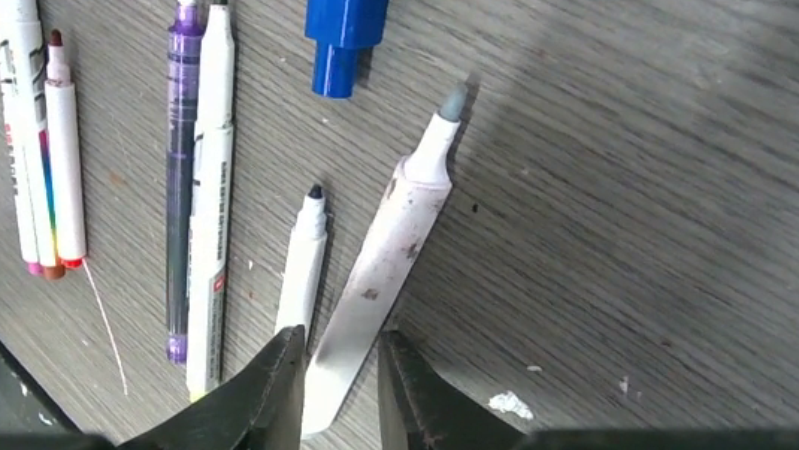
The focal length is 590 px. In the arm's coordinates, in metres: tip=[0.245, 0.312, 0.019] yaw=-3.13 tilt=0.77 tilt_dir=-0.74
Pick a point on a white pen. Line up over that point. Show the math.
White pen: pixel (418, 190)
Spot straight below the gripper: (340, 341)
Gap right in the picture ≈ 0.022 m
Gap up in the picture ≈ 0.043 m
Picture right, in the arm's axes = (cos(yaw), sin(yaw)) = (cos(-3.13), sin(-3.13)) = (-1.000, -0.012)
Picture up, in the arm's axes = (-sin(yaw), cos(yaw)) = (0.012, -1.000)
Move = gap right × picture right + gap up × picture up = 0.022 × (-1.000, -0.012) + 0.043 × (0.012, -1.000) = (-0.021, -0.043) m
Goal = tip + move = (0.245, 0.312) + (-0.021, -0.043) = (0.224, 0.269) m
Length of the move = √((-0.021)² + (-0.043)²) = 0.048 m
Lined up to begin with (within 0.02 m)? 0.048 ≥ 0.02, so no
